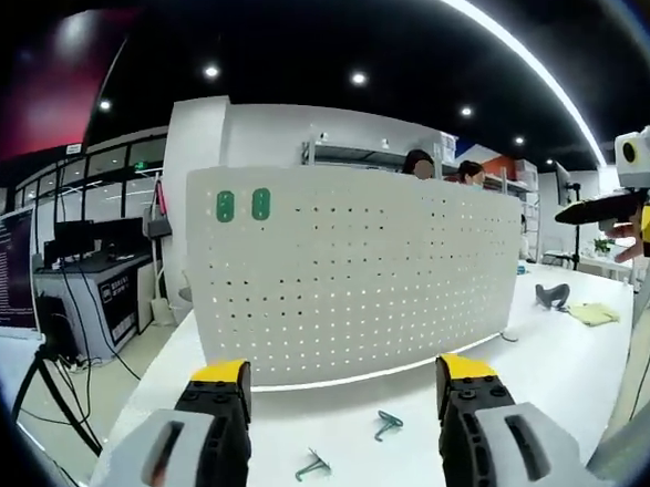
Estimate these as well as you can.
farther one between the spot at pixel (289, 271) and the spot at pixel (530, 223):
The spot at pixel (530, 223)
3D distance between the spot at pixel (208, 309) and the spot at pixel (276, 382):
6.7 in
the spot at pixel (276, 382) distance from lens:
13.7 in
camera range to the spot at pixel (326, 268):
13.6 in
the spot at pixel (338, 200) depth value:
13.3 in
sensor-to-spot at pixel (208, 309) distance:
12.4 in
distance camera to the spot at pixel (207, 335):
12.5 in
